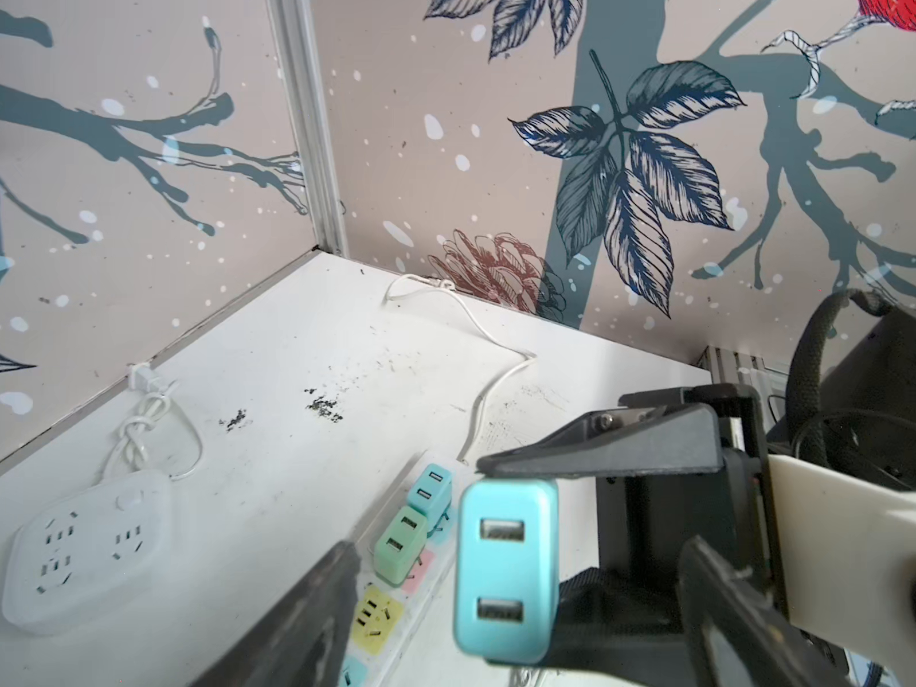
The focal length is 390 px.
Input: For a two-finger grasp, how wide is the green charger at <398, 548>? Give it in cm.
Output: 3.3 cm
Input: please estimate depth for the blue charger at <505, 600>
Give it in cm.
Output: 10.6 cm
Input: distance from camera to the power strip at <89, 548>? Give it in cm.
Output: 30.6 cm
